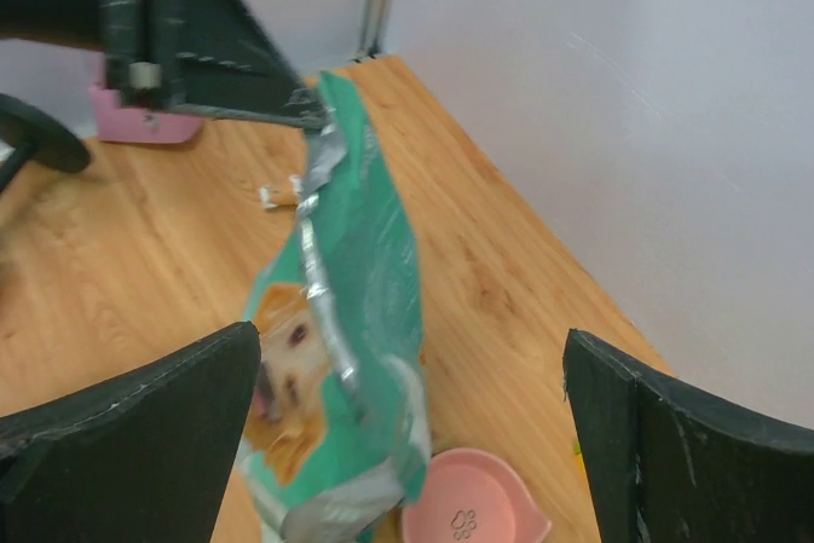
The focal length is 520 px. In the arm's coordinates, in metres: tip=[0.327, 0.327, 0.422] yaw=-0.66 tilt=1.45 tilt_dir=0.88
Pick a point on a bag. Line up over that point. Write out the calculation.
Bag: pixel (334, 455)
Going straight down, the gripper lands at: (355, 446)
Offset right in the picture ~ -0.009 m
Offset up in the picture ~ -0.005 m
Picture right, in the arm's axes = (cos(yaw), sin(yaw)) = (cos(-0.66), sin(-0.66)) = (0.790, -0.613)
Picture up, in the arm's axes = (-sin(yaw), cos(yaw)) = (0.613, 0.790)
Move = offset right * picture right + offset up * picture up = -0.009 * (0.790, -0.613) + (-0.005) * (0.613, 0.790) = (-0.010, 0.002) m
New position = tip + move = (0.327, 0.327) + (-0.010, 0.002) = (0.317, 0.329) m
Distance to move = sqrt((-0.010)**2 + 0.002**2) = 0.010 m
Lined up before moving (within 0.02 m)? 0.010 < 0.02, so yes
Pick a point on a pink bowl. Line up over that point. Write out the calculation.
Pink bowl: pixel (475, 524)
Going straight down, the gripper lands at: (355, 446)
Offset right in the picture ~ 0.149 m
Offset up in the picture ~ 0.003 m
Picture right, in the arm's axes = (cos(yaw), sin(yaw)) = (cos(-0.66), sin(-0.66)) = (0.790, -0.613)
Picture up, in the arm's axes = (-sin(yaw), cos(yaw)) = (0.613, 0.790)
Move = offset right * picture right + offset up * picture up = 0.149 * (0.790, -0.613) + 0.003 * (0.613, 0.790) = (0.120, -0.089) m
New position = tip + move = (0.327, 0.327) + (0.120, -0.089) = (0.447, 0.238) m
Distance to move = sqrt(0.120**2 + (-0.089)**2) = 0.149 m
Lined up before moving (within 0.02 m)? 0.149 >= 0.02, so no
